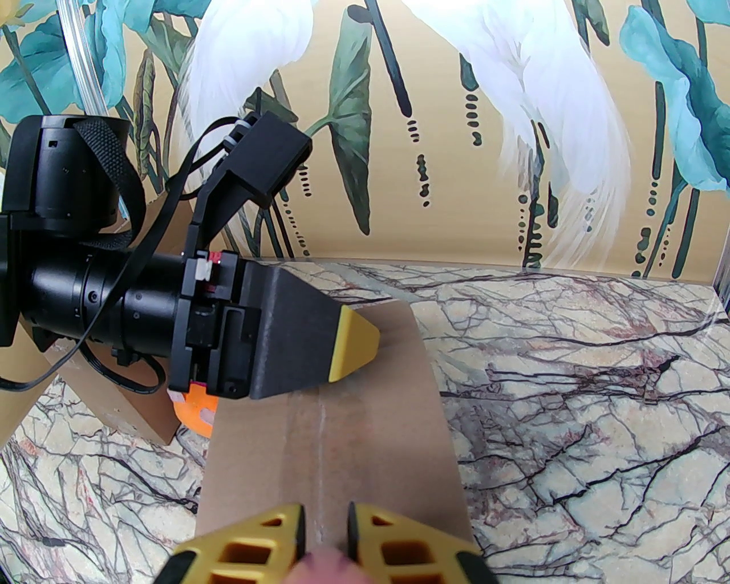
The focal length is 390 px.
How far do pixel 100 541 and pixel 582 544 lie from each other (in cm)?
48.5

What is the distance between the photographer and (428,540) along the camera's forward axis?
0.208 feet

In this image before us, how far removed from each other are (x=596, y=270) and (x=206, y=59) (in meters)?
0.707

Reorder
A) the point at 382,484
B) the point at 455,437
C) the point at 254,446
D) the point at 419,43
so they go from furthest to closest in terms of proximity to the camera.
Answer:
the point at 419,43 > the point at 455,437 > the point at 254,446 > the point at 382,484

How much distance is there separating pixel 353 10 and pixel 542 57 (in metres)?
0.252

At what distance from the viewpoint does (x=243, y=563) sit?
0.211 ft

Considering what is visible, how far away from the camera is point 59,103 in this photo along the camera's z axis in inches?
21.56

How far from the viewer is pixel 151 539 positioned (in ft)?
0.983

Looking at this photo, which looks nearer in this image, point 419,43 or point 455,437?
point 455,437

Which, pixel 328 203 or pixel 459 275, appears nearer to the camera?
pixel 459 275

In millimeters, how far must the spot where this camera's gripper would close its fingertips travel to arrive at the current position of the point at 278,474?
93

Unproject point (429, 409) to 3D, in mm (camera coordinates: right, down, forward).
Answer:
(53, 60, 190)

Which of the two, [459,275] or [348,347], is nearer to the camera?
[348,347]

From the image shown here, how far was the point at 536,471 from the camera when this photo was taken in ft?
0.928

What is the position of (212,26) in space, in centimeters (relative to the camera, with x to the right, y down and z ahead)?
(-18.2, -42.3, 46.3)

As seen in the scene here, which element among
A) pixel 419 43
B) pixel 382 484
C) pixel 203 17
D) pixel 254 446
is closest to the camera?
pixel 382 484

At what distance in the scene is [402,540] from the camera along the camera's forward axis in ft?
0.212

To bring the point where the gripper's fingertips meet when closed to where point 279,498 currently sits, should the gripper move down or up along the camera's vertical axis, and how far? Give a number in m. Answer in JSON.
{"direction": "down", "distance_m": 0.046}

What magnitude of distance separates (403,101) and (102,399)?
0.530 meters

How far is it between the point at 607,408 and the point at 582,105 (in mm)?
369

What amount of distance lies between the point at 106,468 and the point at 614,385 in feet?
2.002

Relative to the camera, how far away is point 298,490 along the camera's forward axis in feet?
0.533

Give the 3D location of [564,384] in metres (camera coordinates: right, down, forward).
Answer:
(0.256, 0.096, 0.346)

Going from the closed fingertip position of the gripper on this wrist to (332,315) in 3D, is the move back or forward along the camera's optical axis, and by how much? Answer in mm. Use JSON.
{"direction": "forward", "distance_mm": 80}

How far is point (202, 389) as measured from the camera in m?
0.354

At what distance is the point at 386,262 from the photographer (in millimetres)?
615

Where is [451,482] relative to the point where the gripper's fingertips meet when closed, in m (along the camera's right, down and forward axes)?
(0.054, 0.037, 0.064)
